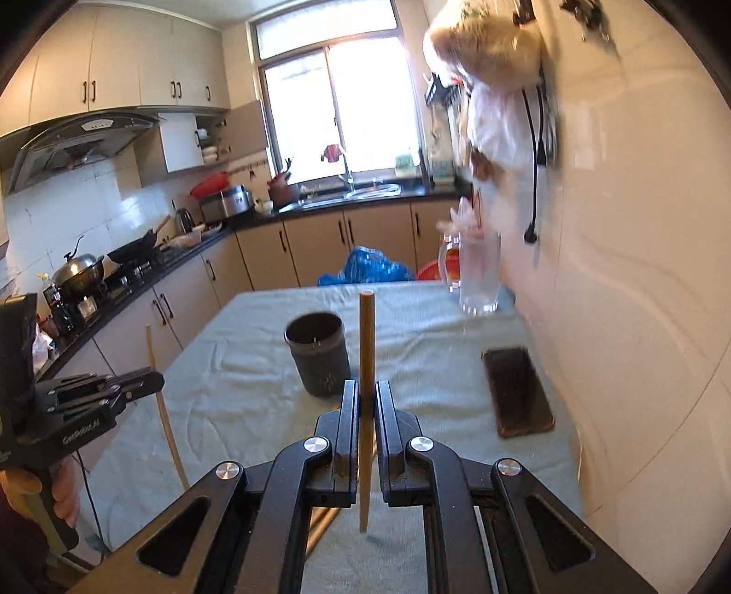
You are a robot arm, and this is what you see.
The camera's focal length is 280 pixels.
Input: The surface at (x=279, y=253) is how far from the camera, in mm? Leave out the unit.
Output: 1666
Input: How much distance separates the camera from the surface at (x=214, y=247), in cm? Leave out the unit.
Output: 144.0
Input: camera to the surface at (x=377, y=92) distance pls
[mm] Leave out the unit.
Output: 1655
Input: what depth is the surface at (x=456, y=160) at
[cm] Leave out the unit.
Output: 151.0
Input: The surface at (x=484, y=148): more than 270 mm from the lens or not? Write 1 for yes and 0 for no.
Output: 1
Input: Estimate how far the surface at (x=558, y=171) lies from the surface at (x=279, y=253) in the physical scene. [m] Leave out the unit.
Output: 1.531
